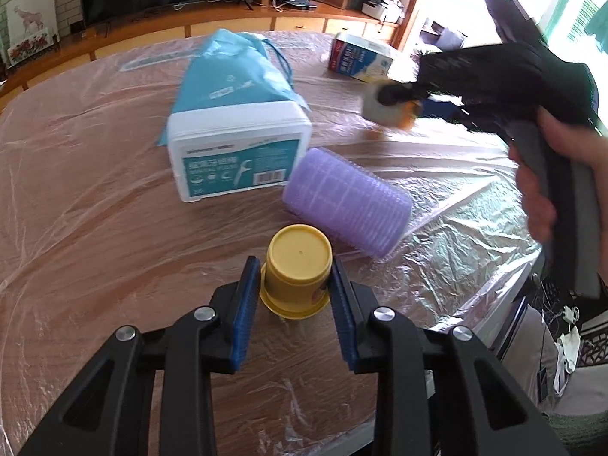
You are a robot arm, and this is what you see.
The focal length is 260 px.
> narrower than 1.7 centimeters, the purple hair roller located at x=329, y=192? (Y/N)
N
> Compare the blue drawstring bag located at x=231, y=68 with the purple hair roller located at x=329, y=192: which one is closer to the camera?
the purple hair roller
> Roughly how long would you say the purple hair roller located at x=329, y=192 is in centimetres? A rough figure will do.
around 7 centimeters
